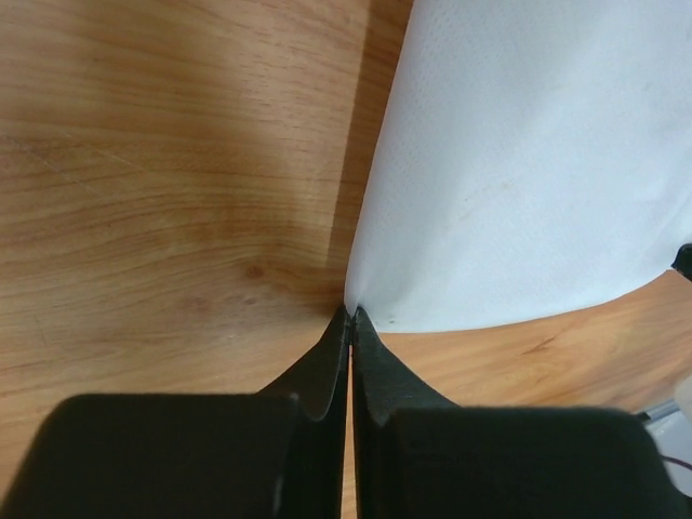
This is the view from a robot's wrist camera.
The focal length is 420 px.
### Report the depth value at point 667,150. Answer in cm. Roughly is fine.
16 cm

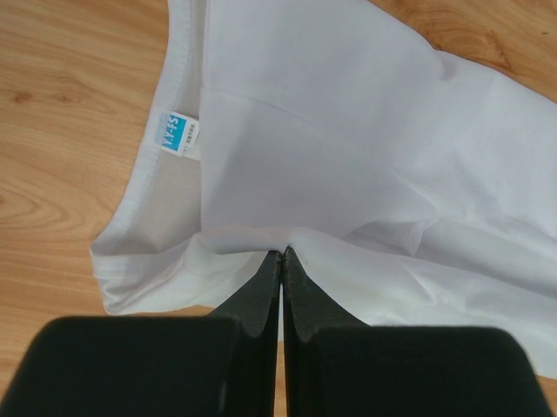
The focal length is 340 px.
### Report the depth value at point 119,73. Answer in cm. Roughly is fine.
19 cm

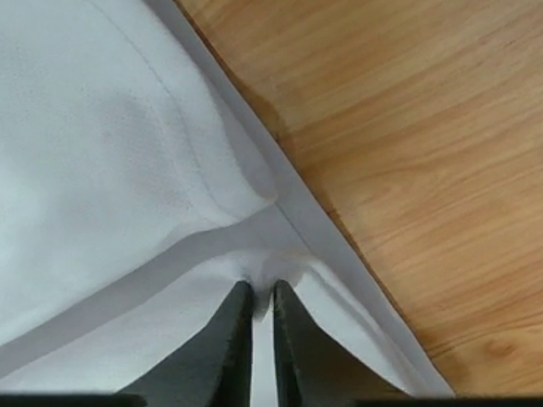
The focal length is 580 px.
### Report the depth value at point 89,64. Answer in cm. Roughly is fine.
15 cm

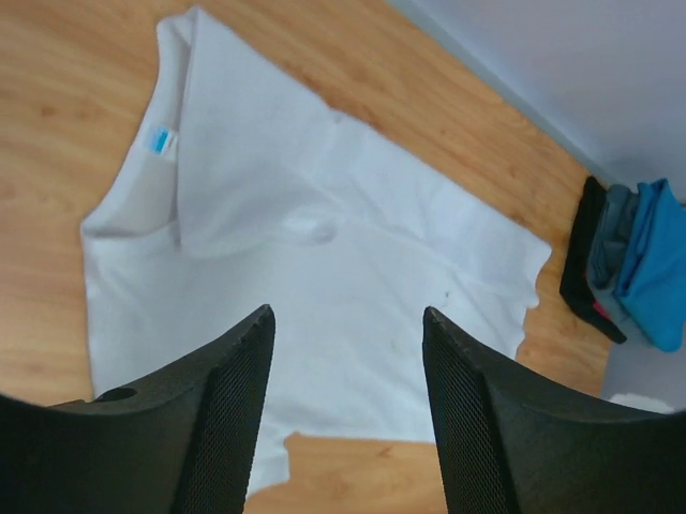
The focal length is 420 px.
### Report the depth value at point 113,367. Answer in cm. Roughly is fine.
34 cm

